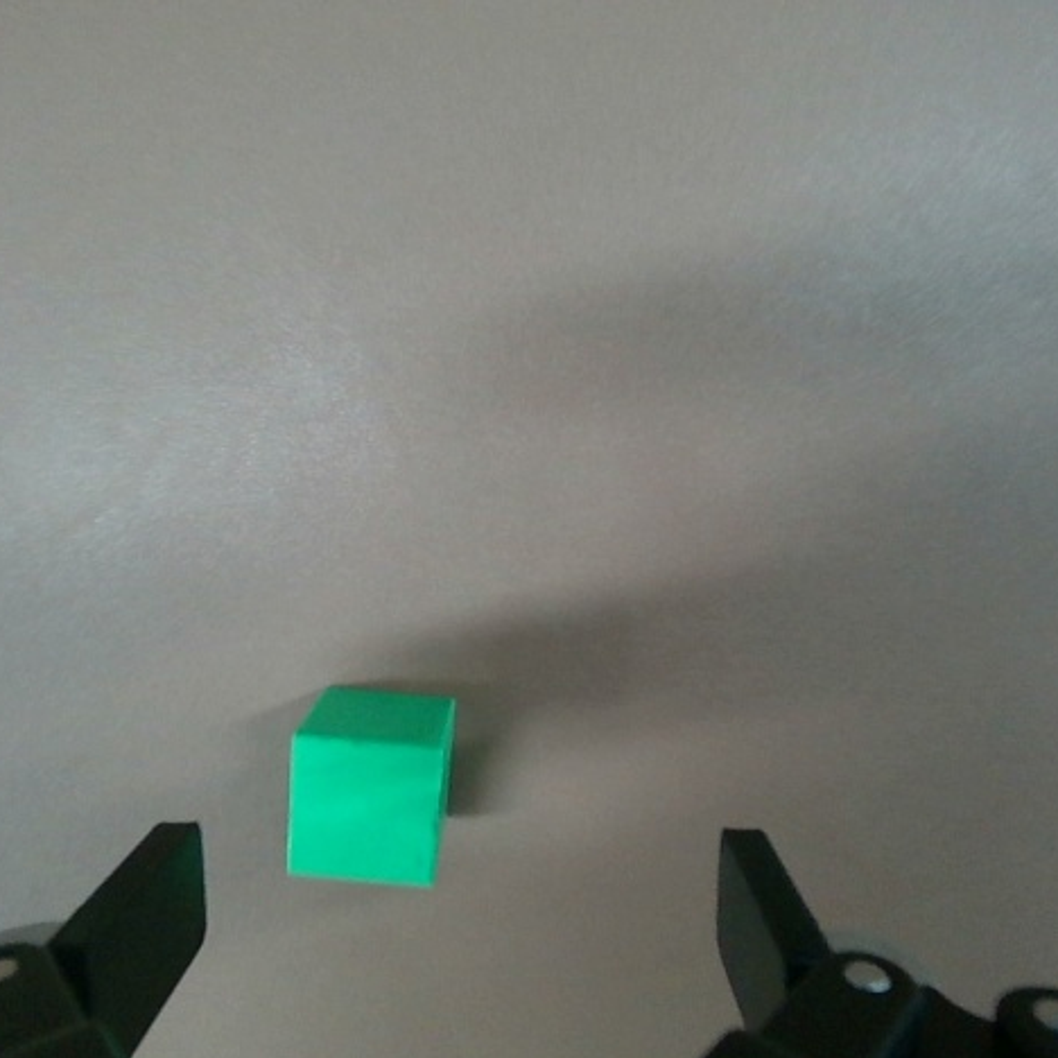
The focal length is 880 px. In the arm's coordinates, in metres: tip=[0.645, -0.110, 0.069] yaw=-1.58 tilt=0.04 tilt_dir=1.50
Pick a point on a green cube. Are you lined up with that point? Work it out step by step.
Green cube: pixel (371, 747)
Spot straight below the gripper: (489, 760)
Gap right in the picture: about -0.025 m
Gap up in the picture: about 0.014 m
Picture right, in the arm's axes = (cos(yaw), sin(yaw)) = (cos(-1.58), sin(-1.58)) = (-0.009, -1.000)
Picture up, in the arm's axes = (-sin(yaw), cos(yaw)) = (1.000, -0.009)
Move = gap right * picture right + gap up * picture up = -0.025 * (-0.009, -1.000) + 0.014 * (1.000, -0.009) = (0.014, 0.025) m
New position = tip + move = (0.645, -0.110) + (0.014, 0.025) = (0.659, -0.085) m
Length of the move = sqrt(0.014^2 + 0.025^2) = 0.029 m
Lined up (within 0.02 m)? 0.029 >= 0.02, so no
